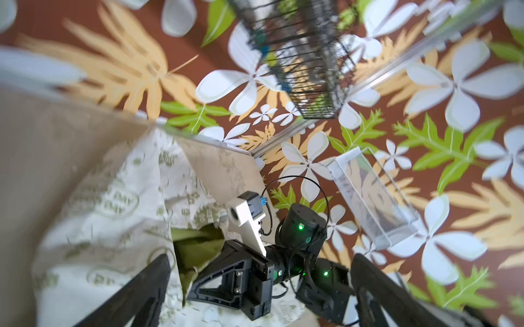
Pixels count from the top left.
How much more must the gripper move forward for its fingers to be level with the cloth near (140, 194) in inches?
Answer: 5.6 inches
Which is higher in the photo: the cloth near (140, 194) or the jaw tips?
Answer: the cloth near (140, 194)
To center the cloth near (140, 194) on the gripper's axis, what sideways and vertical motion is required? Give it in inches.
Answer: 6.5 inches to the left / 2.5 inches down
